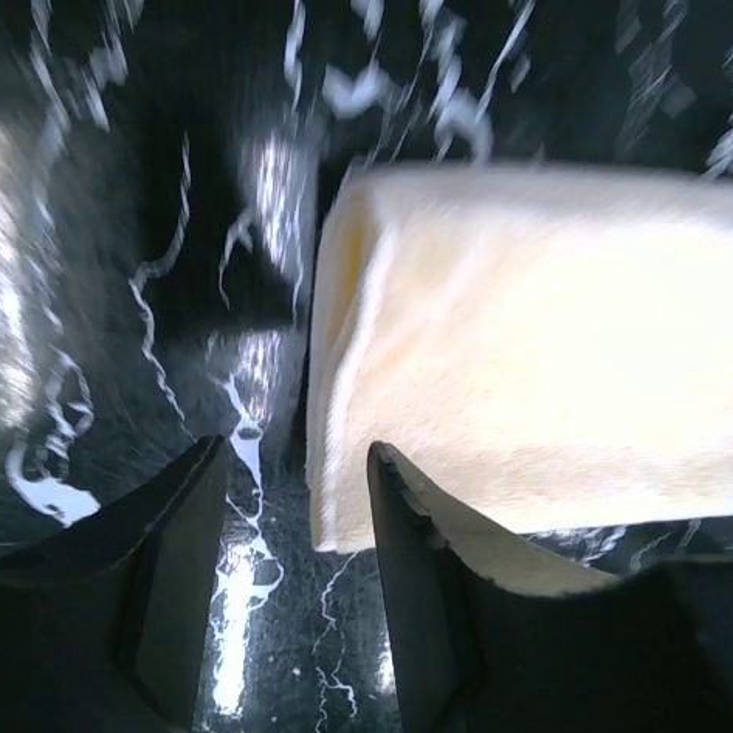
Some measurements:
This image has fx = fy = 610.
### How far does the TCP still need to travel forward to reach the level of the towel at (569, 340), in centimeters? No need to be exact.
5 centimetres

### Is the towel at (569, 340) located on the left relative to the gripper in this image?
No

